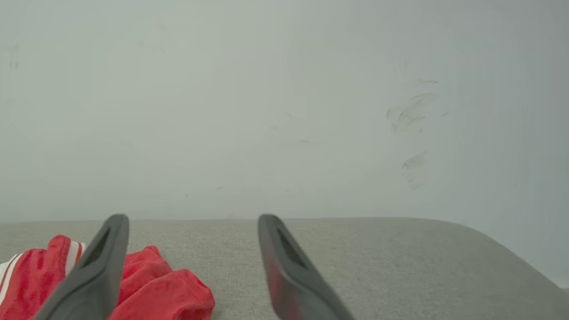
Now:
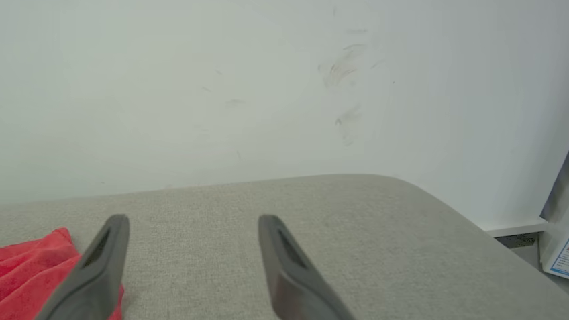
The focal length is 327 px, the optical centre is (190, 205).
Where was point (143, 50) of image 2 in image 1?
[222, 93]
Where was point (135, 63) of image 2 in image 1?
[214, 104]
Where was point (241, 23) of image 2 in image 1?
[314, 72]
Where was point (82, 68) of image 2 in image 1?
[166, 106]
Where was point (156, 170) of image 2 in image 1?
[221, 200]
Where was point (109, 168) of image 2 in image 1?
[179, 194]
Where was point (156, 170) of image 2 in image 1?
[221, 199]
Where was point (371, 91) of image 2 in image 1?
[439, 139]
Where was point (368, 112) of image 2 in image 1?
[436, 158]
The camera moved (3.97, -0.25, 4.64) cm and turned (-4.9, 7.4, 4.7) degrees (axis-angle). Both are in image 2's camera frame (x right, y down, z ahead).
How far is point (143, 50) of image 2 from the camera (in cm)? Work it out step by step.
Match in image 1: (222, 93)
Lens distortion: small
Corrected for the turn = (222, 93) rotated by (4.9, -7.4, -4.7) degrees = (169, 60)
Disparity in x = 169 - 143 = 26 px
Pixels from centre = 169 - 190 = -21 px
Depth = (focal length × move right - pixels from centre × move ahead) / disparity = (327 × 3.97 - (-21) × 4.64) / 26 = (1298.19 - (-97.44)) / 26 = 1395.63 / 26 = 53.7 cm
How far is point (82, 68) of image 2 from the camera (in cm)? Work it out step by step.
Match in image 1: (166, 106)
Lens distortion: small
Corrected for the turn = (166, 106) rotated by (4.9, -7.4, -4.7) degrees = (112, 76)
Disparity in x = 112 - 82 = 30 px
Pixels from centre = 112 - 190 = -78 px
Depth = (focal length × move right - pixels from centre × move ahead) / disparity = (327 × 3.97 - (-78) × 4.64) / 30 = (1298.19 - (-361.92)) / 30 = 1660.11 / 30 = 55.3 cm
